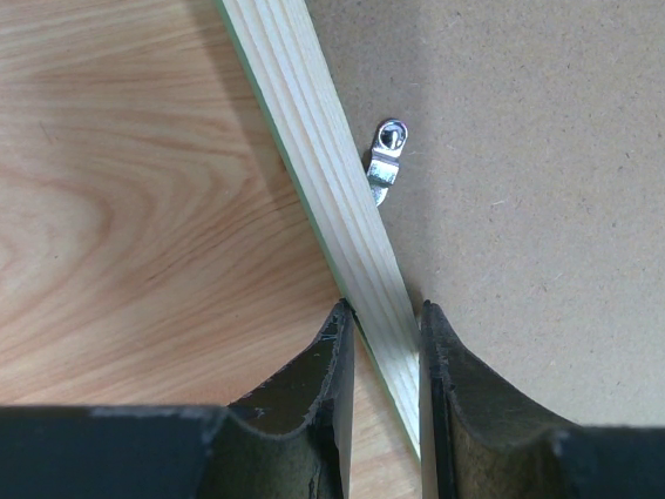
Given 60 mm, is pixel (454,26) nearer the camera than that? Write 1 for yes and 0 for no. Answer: 0
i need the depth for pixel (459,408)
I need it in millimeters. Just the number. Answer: 76
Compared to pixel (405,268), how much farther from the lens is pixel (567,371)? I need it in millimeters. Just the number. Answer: 34
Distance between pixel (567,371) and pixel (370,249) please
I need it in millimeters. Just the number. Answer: 100
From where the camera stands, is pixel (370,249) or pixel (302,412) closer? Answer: pixel (302,412)
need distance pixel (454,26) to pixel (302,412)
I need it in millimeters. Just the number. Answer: 98
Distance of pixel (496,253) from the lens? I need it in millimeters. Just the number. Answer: 152
